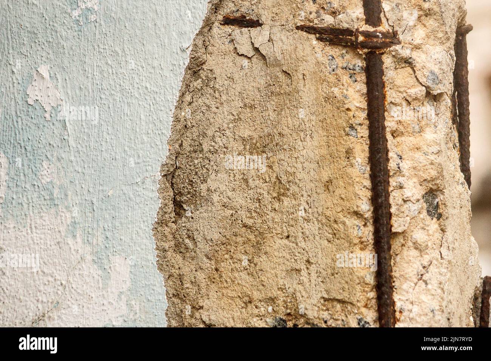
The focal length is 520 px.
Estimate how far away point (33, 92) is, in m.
0.458
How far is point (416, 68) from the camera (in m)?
0.478
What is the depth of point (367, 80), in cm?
47.2
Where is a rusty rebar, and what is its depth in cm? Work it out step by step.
Location: (380, 186)
Edges: (372, 51), (386, 326)
Apparent size = sqrt((386 - 372)^2 + (326 - 51)^2) = 275 px
Real size: about 24.0 cm
Depth = focal length * real size / apparent size = 520 * 24.0 / 275 = 45.4 cm
